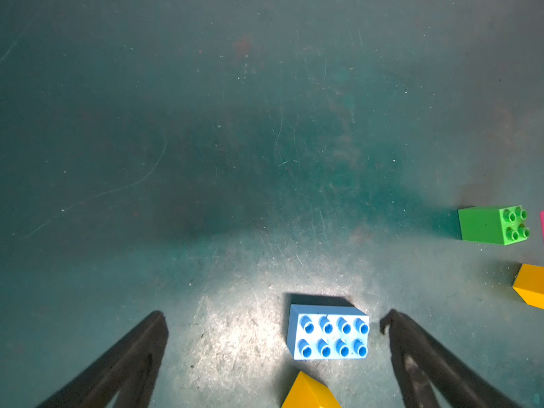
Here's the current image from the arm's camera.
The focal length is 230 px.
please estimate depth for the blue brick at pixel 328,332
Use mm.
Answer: 174 millimetres
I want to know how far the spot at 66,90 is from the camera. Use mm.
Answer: 158 millimetres
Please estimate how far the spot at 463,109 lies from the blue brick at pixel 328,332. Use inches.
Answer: 10.5 inches
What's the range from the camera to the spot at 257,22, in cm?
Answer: 19.4 centimetres
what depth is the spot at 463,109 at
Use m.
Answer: 0.247 metres
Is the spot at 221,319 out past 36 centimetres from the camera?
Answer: No
